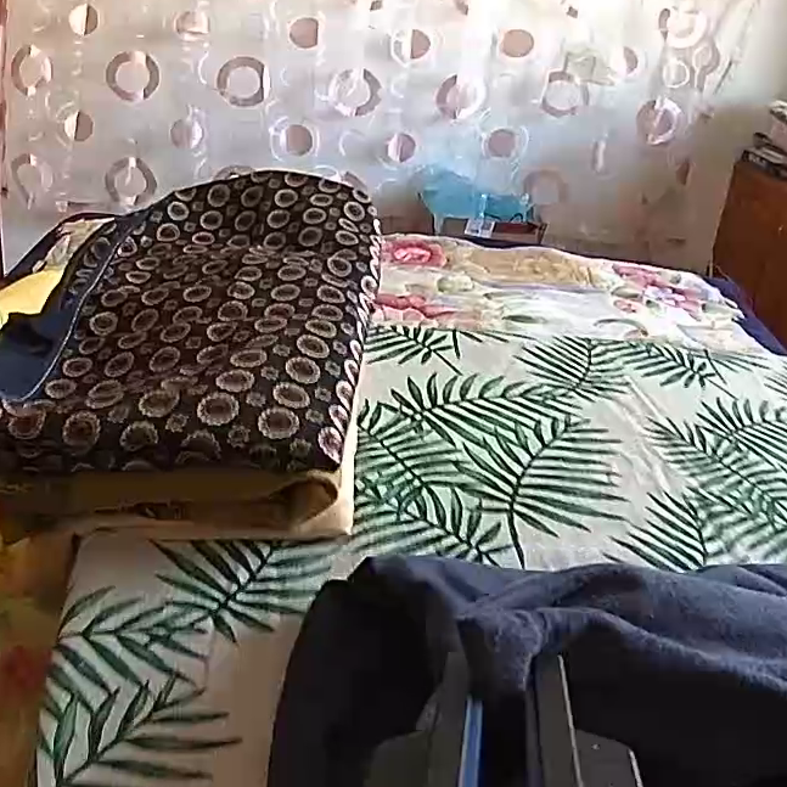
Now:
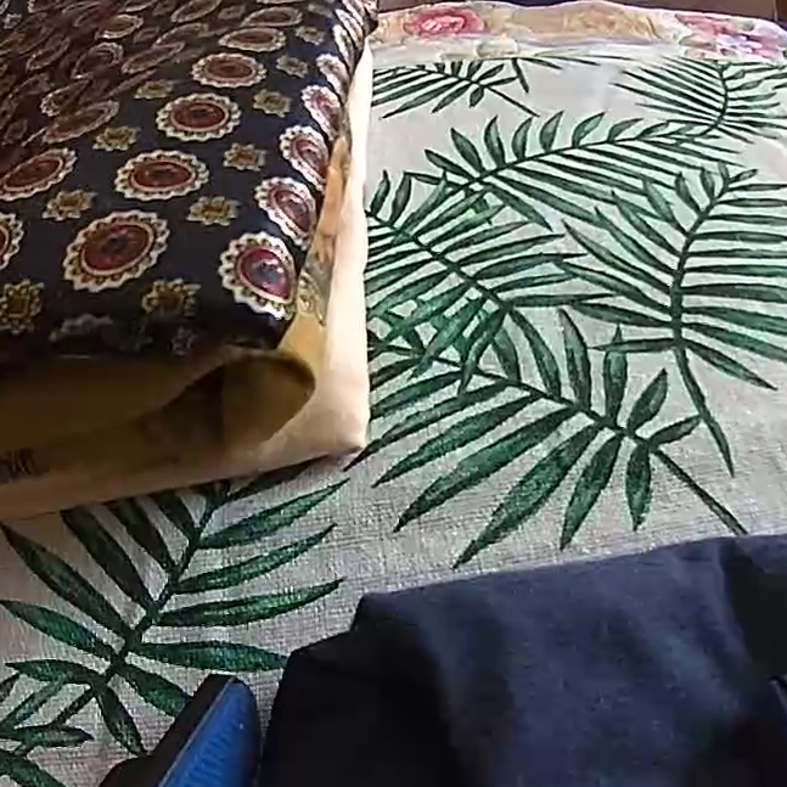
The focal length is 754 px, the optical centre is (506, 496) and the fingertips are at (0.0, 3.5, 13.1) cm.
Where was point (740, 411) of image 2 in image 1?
[534, 544]
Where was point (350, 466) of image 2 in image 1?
[341, 543]
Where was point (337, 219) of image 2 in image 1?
[348, 425]
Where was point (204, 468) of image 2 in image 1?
[274, 531]
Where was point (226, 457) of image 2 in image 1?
[287, 527]
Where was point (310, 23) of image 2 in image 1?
[346, 320]
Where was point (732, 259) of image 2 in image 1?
[554, 471]
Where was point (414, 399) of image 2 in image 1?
[373, 518]
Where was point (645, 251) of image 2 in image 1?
[504, 463]
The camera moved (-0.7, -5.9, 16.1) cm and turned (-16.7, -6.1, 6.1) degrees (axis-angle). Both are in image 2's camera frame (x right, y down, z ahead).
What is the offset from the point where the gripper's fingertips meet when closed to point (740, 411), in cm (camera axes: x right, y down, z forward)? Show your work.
Match in image 1: (534, 544)
Lens distortion: small
With the camera's turn undone = (534, 544) rotated by (16.7, 6.1, -6.1) degrees = (610, 313)
Shift in x = 610 − 740 = -130 px
Pixels from centre = 610 − 506 = 104 px
Depth = (focal length × move right − pixels from centre × move ahead) / shift = (754 × (-0.7) − 104 × 16.1) / (-130) = (-527.8 − 1674.4) / (-130) = -2202.2 / (-130) = 16.9 cm
Right of the camera ≈ 5.5 cm
Down from the camera ≈ -2.0 cm
From the fingertips = (right, down, depth) − fingertips = (5.5, -2.0, 16.9) − (0.0, 3.5, 13.1) = (5.5, -5.5, 3.8) cm
If I closed now, would that point be between the fingertips? no
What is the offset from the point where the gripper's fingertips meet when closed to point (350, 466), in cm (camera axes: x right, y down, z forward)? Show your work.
Match in image 1: (341, 543)
Lens distortion: small
With the camera's turn undone = (341, 543) rotated by (16.7, 6.1, -6.1) degrees = (415, 335)
Shift in y = 335 − 466 = -131 px
Pixels from centre = 335 − 496 = -161 px
Depth = (focal length × move down − pixels from centre × move ahead) / shift = (754 × (-5.9) − (-161) × 16.1) / (-131) = (-4448.6 − (-2592.1)) / (-131) = -1856.5 / (-131) = 14.2 cm
Right of the camera = (x − centre x) × depth / focal length = (350 − 506) × 14.2 / 754 = -2.9 cm
Down from the camera = (y − centre y) × depth / focal length = (466 − 496) × 14.2 / 754 = -0.6 cm
From the fingertips = (right, down, depth) − fingertips = (-2.9, -0.6, 14.2) − (0.0, 3.5, 13.1) = (-2.9, -4.1, 1.1) cm
If I closed now, would that point be between the fingertips? no
